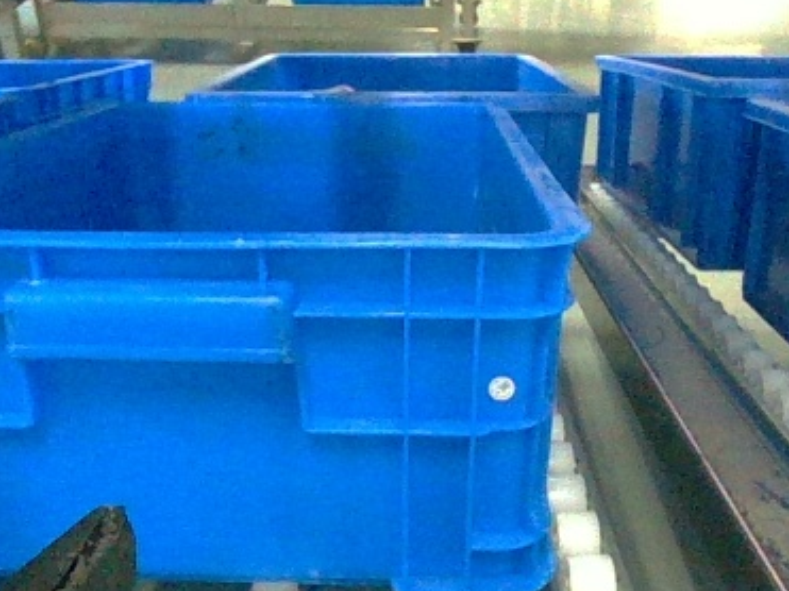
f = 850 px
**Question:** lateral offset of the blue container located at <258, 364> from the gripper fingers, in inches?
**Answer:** 2.6 in left, approximately.

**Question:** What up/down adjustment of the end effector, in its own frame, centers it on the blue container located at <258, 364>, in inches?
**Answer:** Go 3.9 in down.

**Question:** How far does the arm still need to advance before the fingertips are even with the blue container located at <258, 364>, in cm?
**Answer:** 20.1 cm from the fingertips.

